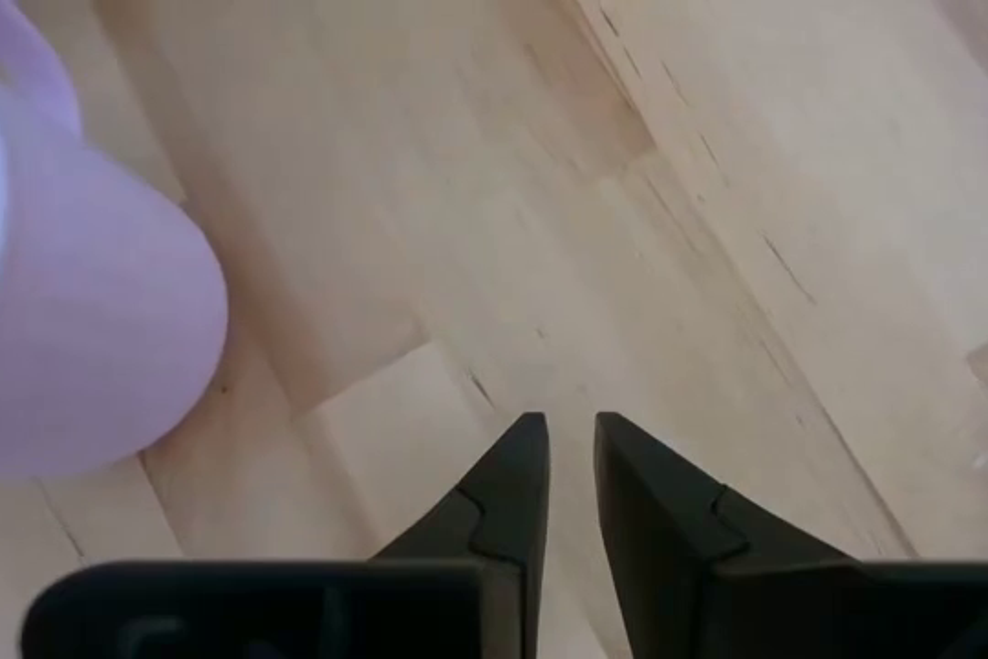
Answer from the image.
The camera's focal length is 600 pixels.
Which way is the lilac mug at (52,313) from the hand, and how far along each of the hand's axes? (Unit: mm) Roughly is fine.
Head 93 mm to the left, 23 mm up and 3 mm forward.
